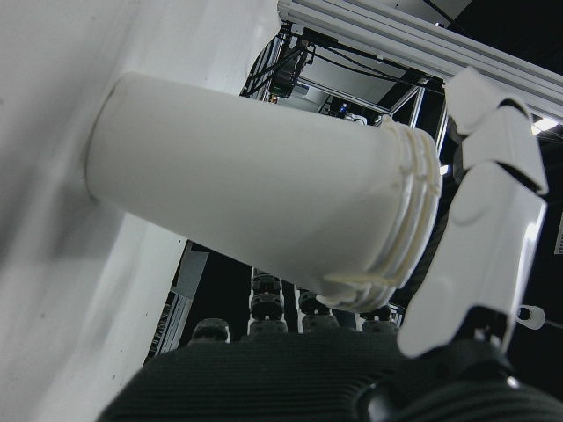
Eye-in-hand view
Length of the straight line joining pixel (x=63, y=251) and the white cup at (x=256, y=194)? [mm]
74
How far is pixel (x=351, y=27) beyond pixel (x=321, y=209) as seen from the camera? [mm]
447
What's the distance from my viewpoint to the white cup at (x=256, y=194)? [mm]
137
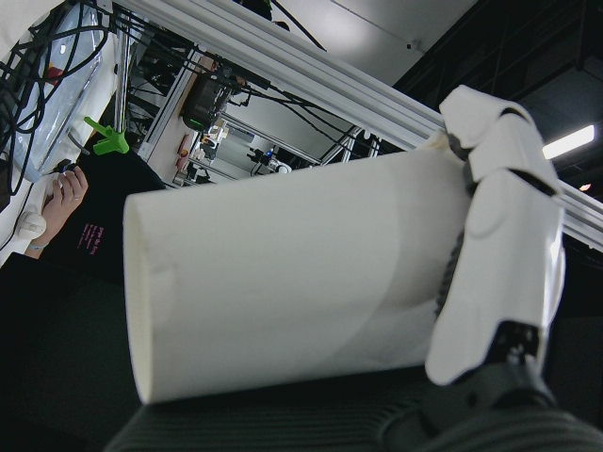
Length of the straight line joining the white cup at (x=284, y=273) and pixel (x=44, y=287)? [mm]
668
What's the distance from my viewpoint to the white cup at (x=284, y=273)? [mm]
99
